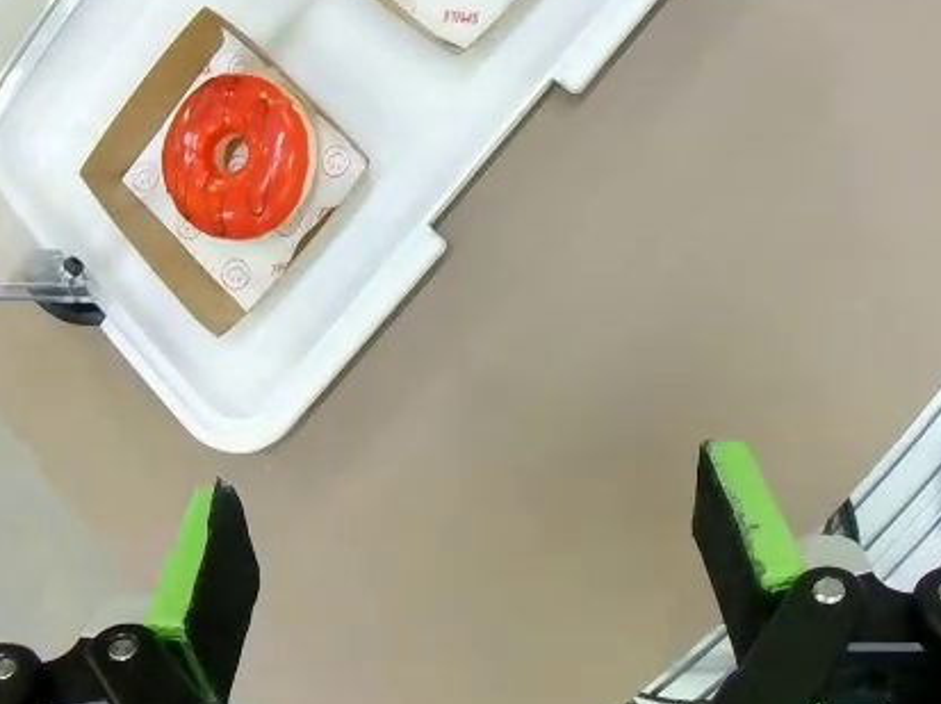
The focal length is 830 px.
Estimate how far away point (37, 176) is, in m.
0.51
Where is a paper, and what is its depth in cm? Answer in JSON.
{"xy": [244, 267], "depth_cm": 46.6}
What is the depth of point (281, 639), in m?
0.46
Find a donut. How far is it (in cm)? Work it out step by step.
Position in the image: (240, 153)
Endpoints: (239, 74), (239, 240)
Apparent size = 240 - 74 = 166 px
Real size ≈ 9.1 cm
Depth = focal length × real size / apparent size = 830 × 9.1 / 166 = 45.5 cm
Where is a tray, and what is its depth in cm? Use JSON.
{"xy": [422, 108], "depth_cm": 44.2}
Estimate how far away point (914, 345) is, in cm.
36.3
